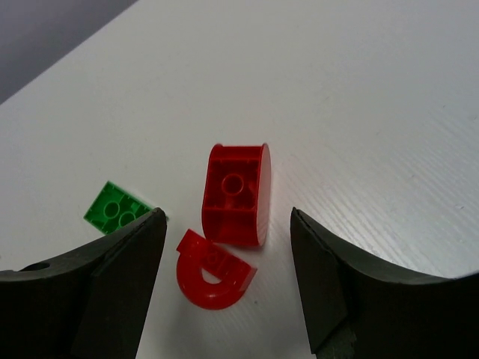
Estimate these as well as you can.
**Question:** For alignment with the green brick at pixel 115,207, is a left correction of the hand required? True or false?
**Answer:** True.

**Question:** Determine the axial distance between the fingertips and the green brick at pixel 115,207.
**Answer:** Close to 3.3 cm.

